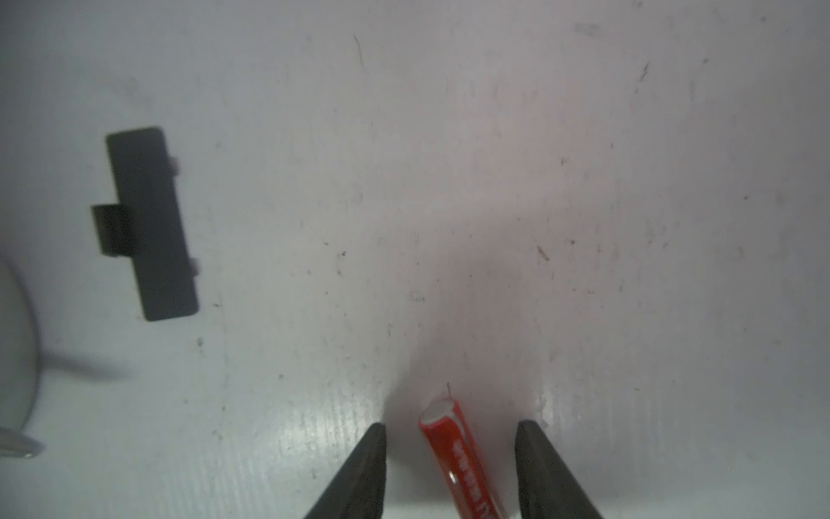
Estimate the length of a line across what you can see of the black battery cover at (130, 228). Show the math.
Real size ≈ 2.6 cm
Edge pixels: (98, 235), (180, 218)
Size in the image = √((180 − 98)² + (235 − 218)²) = 84 px
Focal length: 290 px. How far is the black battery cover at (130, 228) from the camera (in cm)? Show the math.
Distance from the camera = focal length × real size ÷ size in the image = 290 × 2.6 ÷ 84 = 9.0 cm
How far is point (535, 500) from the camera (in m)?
0.077
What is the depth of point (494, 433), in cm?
9.5
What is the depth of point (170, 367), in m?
0.096
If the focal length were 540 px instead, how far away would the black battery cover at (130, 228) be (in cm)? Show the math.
Distance from the camera = focal length × real size ÷ size in the image = 540 × 2.6 ÷ 84 = 16.7 cm
